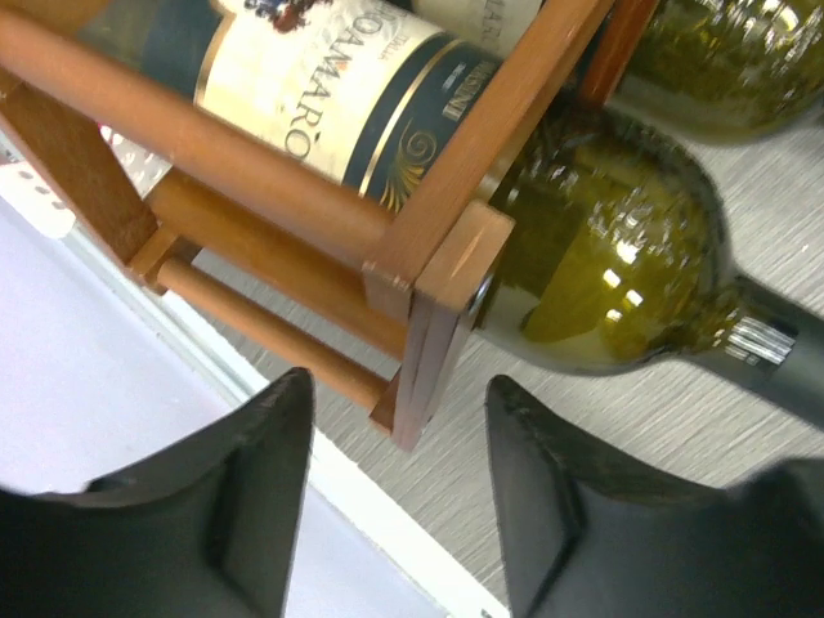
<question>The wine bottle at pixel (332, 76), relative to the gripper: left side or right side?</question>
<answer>Left, as far as I can tell.</answer>
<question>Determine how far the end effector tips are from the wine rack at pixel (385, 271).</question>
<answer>Estimated at 6.3 cm.</answer>
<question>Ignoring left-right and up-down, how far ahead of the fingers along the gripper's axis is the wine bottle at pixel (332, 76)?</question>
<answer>Roughly 5.2 cm ahead of the tips.</answer>
